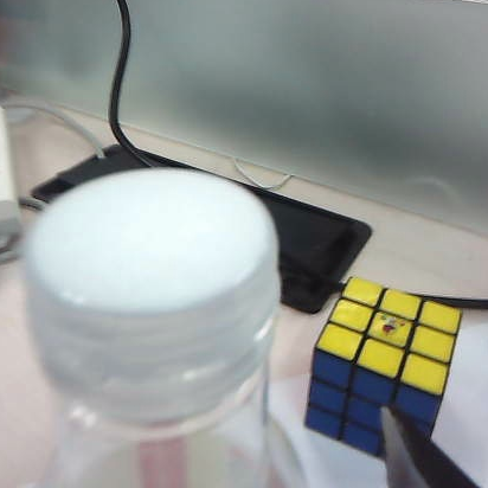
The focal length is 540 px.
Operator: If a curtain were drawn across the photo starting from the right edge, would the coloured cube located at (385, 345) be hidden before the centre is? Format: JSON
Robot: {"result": "yes"}
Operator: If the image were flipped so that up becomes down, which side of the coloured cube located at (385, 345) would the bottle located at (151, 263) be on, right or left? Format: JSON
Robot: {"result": "left"}
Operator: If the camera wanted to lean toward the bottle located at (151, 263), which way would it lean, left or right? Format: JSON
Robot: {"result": "left"}
